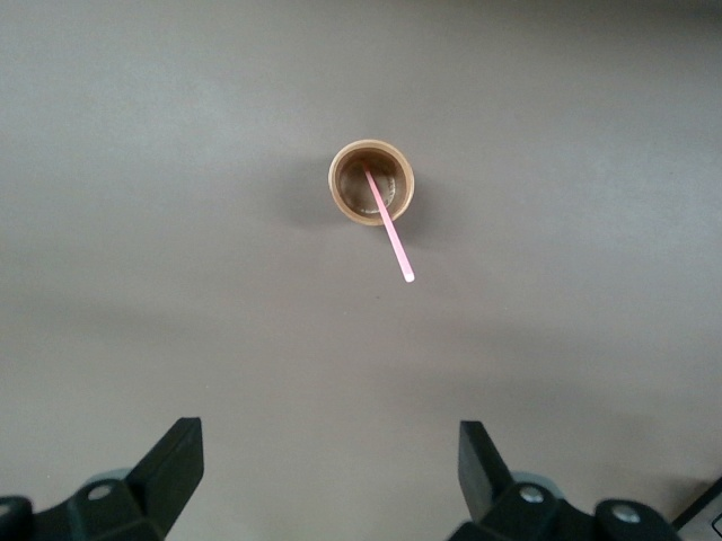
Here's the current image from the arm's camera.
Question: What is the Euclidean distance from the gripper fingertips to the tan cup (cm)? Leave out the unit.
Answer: 40.3

